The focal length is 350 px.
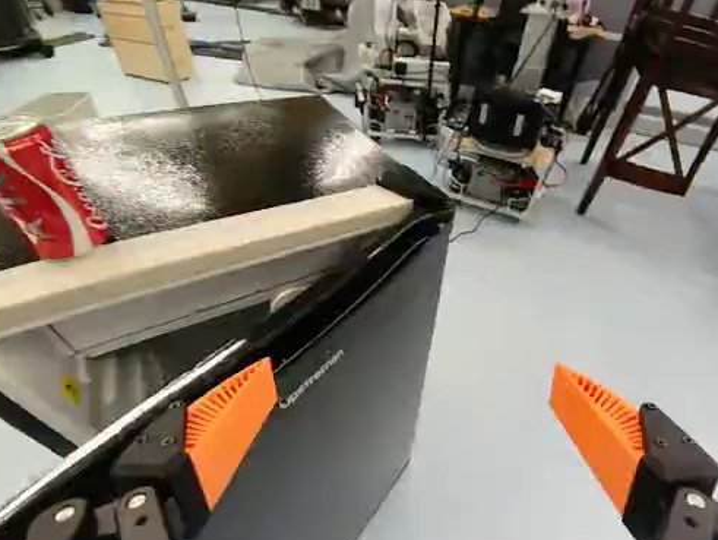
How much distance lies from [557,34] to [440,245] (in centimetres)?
190.2

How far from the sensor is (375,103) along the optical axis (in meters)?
2.398

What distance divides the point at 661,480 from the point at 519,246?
5.570 feet

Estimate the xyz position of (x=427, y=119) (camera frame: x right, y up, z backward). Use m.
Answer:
(0.470, 1.008, -2.373)

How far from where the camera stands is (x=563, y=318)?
50.37 inches

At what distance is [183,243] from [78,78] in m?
4.190

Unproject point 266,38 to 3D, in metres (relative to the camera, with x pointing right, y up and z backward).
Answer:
(-1.011, 2.620, -4.361)

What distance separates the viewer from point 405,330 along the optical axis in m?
0.453

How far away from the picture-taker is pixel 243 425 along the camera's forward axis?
0.504 ft

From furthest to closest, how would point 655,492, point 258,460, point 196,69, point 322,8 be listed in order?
1. point 322,8
2. point 196,69
3. point 258,460
4. point 655,492

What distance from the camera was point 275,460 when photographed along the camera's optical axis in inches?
13.93

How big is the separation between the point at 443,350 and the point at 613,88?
1969mm

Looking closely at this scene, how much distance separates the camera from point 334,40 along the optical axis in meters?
4.462

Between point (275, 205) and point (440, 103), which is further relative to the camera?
point (440, 103)

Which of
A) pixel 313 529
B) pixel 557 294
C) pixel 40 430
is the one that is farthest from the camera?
pixel 557 294

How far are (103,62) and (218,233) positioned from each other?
461.8 centimetres

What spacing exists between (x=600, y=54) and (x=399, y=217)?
302.0cm

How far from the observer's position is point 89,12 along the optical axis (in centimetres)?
560.5

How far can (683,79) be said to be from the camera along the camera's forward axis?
50.20 inches

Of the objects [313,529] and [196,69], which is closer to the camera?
[313,529]

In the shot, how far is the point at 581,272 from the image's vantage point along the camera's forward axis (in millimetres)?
1471

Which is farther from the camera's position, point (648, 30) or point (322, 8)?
point (322, 8)

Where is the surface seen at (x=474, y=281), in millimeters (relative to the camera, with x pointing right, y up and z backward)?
(499, -50, -1451)
